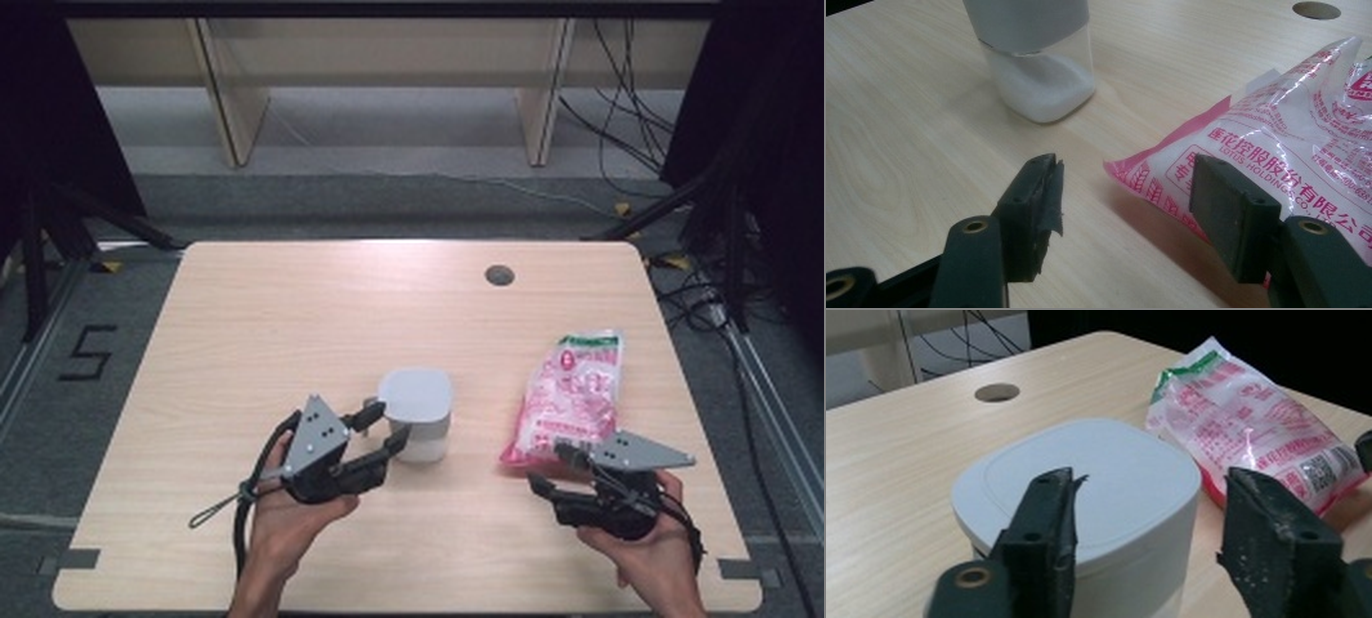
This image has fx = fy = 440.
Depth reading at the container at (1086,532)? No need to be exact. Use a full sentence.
Along the camera's viewing axis, the container at (1086,532) is 14 centimeters out.
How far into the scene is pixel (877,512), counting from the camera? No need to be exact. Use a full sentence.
Along the camera's viewing axis, pixel (877,512) is 33 centimeters out.
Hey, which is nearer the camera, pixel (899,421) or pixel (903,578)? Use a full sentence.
Looking at pixel (899,421) and pixel (903,578), the camera sits closer to pixel (903,578).
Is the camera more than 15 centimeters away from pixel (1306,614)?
no
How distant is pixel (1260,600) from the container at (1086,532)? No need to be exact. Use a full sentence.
The actual distance between the container at (1086,532) and pixel (1260,600) is close to 7 centimeters.
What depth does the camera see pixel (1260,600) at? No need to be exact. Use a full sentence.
Relative to the camera, pixel (1260,600) sits at a depth of 8 centimeters.
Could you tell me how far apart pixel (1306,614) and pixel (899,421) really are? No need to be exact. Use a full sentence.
The direct distance between pixel (1306,614) and pixel (899,421) works out to 44 centimeters.
